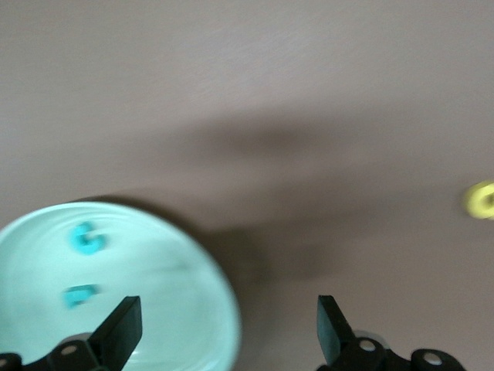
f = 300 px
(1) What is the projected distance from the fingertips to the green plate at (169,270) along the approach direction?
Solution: 6.6cm
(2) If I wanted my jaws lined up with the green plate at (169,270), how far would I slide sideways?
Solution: 5.2cm left
